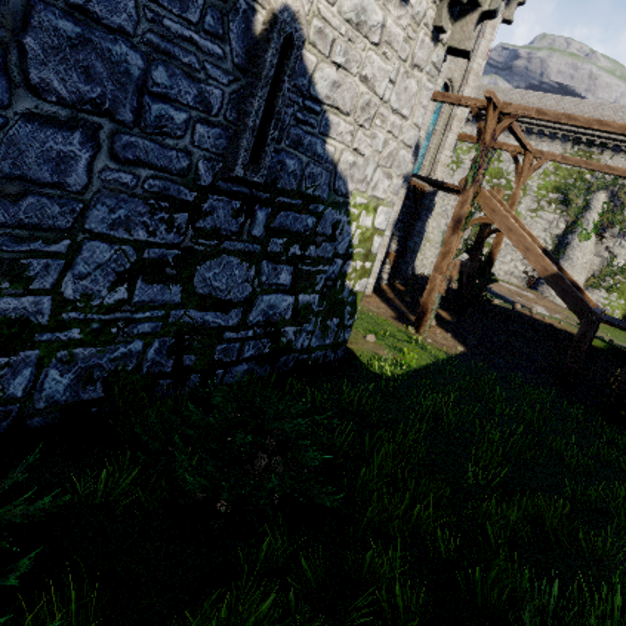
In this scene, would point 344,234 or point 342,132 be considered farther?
point 344,234

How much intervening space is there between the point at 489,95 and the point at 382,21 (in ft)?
23.7

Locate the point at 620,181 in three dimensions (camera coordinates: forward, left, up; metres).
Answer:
(35.16, -24.40, 10.45)

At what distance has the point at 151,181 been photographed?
5501 millimetres

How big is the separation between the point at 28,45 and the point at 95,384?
12.4 feet

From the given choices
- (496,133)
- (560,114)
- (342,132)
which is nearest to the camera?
(342,132)

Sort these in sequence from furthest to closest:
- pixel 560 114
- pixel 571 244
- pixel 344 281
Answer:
pixel 571 244
pixel 560 114
pixel 344 281

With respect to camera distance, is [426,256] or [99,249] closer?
[99,249]

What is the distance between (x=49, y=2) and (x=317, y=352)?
745cm

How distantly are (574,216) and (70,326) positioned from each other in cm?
4058

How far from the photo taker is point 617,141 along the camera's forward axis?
114ft

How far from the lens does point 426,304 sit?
15785 mm

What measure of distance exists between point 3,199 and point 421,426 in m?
6.82

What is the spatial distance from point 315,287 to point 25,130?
18.3 feet

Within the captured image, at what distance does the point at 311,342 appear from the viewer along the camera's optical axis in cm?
979

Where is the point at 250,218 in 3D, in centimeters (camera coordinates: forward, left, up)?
(698, 90, 142)

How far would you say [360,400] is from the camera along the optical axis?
9163 millimetres

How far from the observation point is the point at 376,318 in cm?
1594

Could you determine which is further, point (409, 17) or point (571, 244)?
point (571, 244)

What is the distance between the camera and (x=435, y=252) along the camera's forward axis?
28.9 m

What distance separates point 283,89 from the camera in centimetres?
625

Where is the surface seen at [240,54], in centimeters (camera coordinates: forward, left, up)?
(566, 89, 321)

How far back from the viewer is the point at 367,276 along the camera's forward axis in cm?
1055
